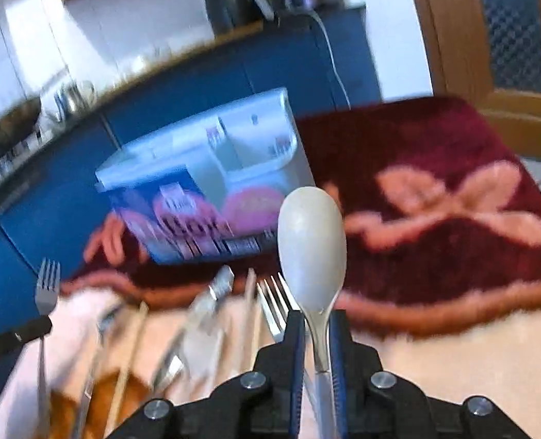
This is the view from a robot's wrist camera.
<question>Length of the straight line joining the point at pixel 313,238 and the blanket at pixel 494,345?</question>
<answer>The distance of the point at pixel 313,238 from the blanket at pixel 494,345 is about 113 millimetres.</answer>
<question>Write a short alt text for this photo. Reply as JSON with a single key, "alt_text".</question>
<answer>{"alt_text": "A gripper near a spoon, with a fork, other utensils and a blue and purple container on patterned fabric behind"}</answer>
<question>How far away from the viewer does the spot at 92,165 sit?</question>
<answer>The depth of the spot at 92,165 is 708 millimetres.</answer>
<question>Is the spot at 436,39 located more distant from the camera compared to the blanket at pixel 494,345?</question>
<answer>Yes</answer>
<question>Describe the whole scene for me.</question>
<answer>A spoon stands upright in the foreground by dark gripper parts, with a fork and several other thin utensils behind it. Further back, a blue container with purple decoration rests on a dark red and peach patterned fabric. The background is blurry, with a blue surface on the left and something brown at the top right.</answer>
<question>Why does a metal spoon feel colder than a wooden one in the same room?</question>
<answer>Metal conducts heat away from your hand faster than wood does.</answer>
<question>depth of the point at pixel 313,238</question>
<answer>The camera depth at the point at pixel 313,238 is 127 millimetres.</answer>
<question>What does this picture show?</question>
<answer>It shows a spoon by a dark gripper, with other utensils and a blue and purple container on a patterned red and peach fabric.</answer>
